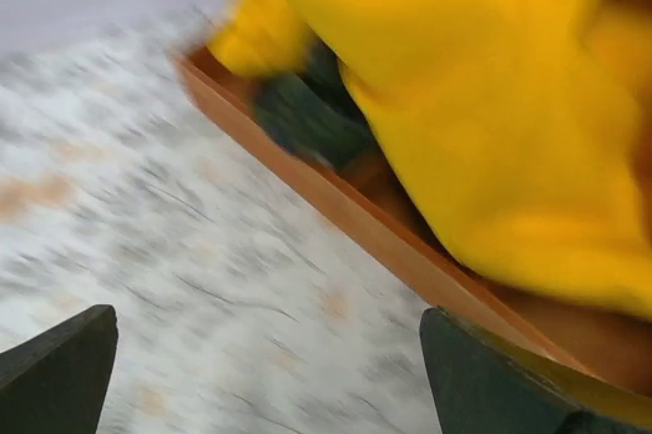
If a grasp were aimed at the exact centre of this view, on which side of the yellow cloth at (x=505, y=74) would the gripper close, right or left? Left
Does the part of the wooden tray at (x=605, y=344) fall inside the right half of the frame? Yes
